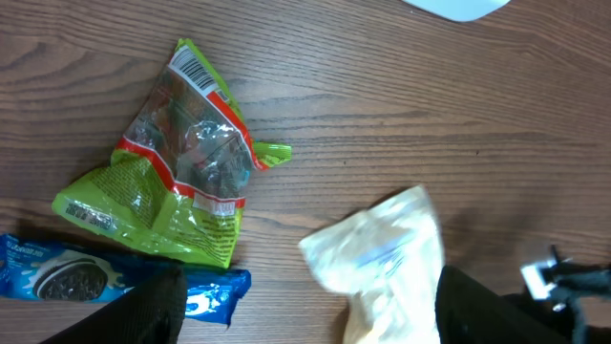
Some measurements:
From the lens, the point at (447, 225) is about 0.360 m away.
From the viewpoint of this photo, the point at (112, 152) is 0.253 m away.
The depth of the point at (168, 211) is 0.232 m.
Measured in 3D, the distance from the point at (123, 292) to the point at (168, 211) is 0.074 m.
Seen from the camera, of the point at (123, 292) and the point at (289, 294) the further one is the point at (289, 294).
From the point at (289, 294) to the point at (447, 225) it is 0.196 m.
